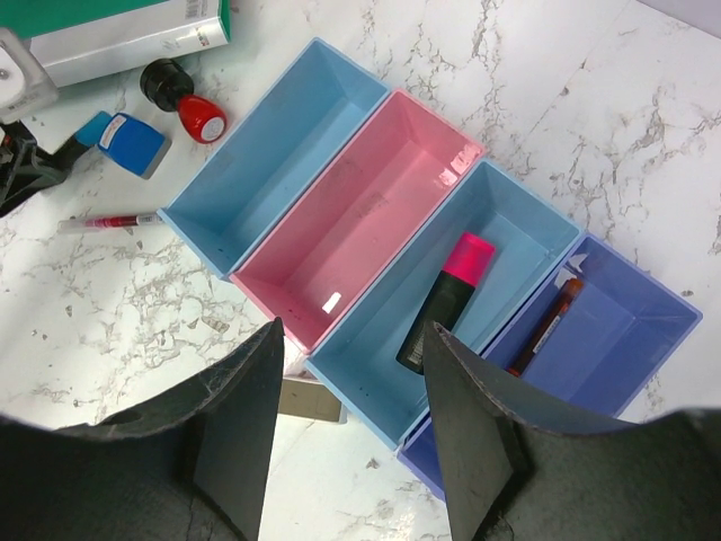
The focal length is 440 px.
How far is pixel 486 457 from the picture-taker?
0.077 m

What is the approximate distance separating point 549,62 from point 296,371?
0.312 metres

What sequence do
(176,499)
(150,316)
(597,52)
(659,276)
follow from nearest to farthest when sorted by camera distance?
(176,499) → (659,276) → (597,52) → (150,316)

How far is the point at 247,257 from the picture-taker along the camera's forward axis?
0.944ft

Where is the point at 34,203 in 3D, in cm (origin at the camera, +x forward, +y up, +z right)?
(42.5, 6.6, -31.6)

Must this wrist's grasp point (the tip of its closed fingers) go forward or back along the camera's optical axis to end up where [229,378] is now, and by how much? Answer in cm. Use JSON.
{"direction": "back", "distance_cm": 5.3}

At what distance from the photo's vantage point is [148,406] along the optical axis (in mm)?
82

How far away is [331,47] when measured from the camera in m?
0.302

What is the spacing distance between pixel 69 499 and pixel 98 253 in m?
0.415

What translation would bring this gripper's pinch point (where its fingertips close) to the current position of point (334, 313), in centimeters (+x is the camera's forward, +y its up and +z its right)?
(19.4, -1.2, -1.7)

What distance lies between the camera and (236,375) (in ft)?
0.321

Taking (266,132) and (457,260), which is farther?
(266,132)

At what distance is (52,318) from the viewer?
40.0 cm

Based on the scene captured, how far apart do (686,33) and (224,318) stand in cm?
41.7

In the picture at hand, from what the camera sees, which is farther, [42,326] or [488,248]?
[42,326]

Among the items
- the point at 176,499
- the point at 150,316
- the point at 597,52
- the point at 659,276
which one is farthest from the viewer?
the point at 150,316

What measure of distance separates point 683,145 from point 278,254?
0.983 feet

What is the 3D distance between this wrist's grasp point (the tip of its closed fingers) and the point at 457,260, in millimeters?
179

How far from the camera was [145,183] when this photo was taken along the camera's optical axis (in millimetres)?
402

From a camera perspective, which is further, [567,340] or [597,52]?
[597,52]

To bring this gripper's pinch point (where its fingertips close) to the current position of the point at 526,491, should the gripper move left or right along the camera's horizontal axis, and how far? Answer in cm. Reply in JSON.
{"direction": "right", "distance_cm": 2.5}

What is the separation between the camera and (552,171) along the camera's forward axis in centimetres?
32.9

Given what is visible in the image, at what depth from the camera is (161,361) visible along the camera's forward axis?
371 millimetres

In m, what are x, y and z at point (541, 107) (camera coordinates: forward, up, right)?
(0.338, 0.126, 0.141)

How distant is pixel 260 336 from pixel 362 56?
1.059ft

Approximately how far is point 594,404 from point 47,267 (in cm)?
46.6

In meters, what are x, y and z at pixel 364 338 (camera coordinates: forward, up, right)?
(0.333, -0.051, 0.004)
